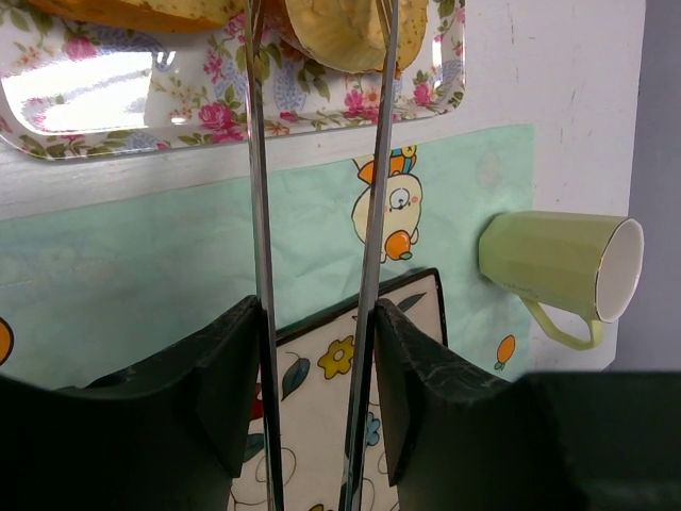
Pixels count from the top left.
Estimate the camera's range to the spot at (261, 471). 281 mm
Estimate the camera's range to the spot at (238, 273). 253 mm
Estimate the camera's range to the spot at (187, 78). 215 mm
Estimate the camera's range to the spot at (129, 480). 60 mm
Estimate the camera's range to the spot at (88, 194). 201 mm
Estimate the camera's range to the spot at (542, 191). 434 mm
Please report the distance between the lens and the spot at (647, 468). 30 mm
